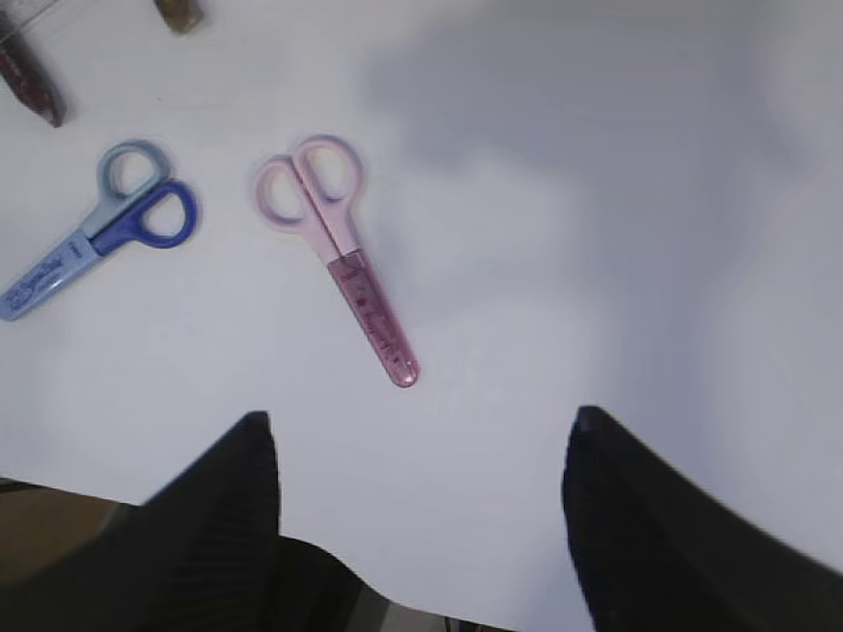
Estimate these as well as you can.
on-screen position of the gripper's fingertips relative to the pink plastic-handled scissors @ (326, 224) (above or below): Below
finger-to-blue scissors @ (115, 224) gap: 248 mm
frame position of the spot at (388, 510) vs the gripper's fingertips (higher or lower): Lower
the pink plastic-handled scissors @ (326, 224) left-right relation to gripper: Left
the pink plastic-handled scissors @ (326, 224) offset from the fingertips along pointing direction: 187 mm
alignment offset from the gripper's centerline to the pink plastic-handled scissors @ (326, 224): Left by 39 mm / down by 23 mm
